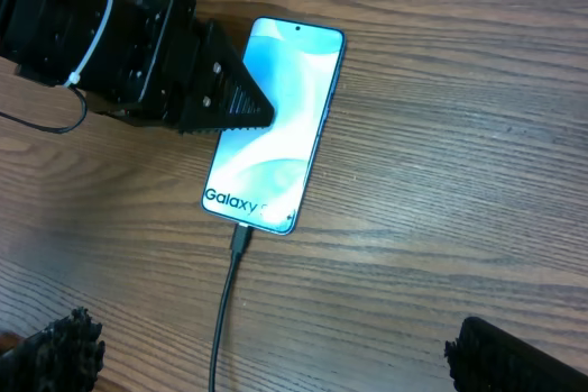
Measured against the claw, the phone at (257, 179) lies left.
To be level with the phone, the gripper must still advance 7 inches.
